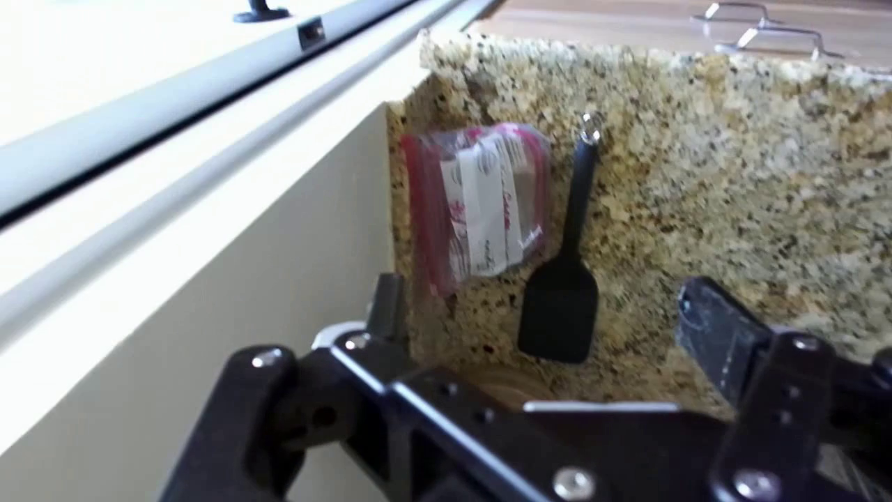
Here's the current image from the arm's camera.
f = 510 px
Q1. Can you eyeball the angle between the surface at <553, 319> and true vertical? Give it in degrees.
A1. 86

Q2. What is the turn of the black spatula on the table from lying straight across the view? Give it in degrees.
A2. 90

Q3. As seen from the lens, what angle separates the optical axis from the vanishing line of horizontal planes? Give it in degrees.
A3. 54

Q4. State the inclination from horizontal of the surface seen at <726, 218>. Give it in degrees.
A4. 0

